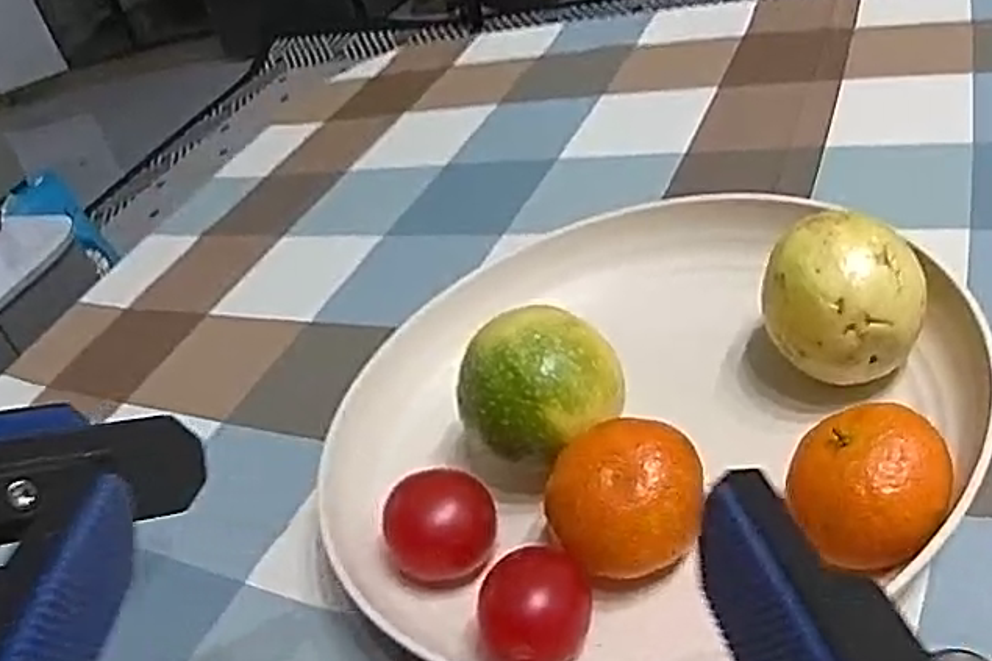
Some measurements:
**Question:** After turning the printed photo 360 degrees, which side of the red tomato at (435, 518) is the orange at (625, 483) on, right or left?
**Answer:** Right

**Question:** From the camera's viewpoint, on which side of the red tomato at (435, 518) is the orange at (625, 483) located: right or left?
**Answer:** Right

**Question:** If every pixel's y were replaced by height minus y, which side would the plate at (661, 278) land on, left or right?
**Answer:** Right

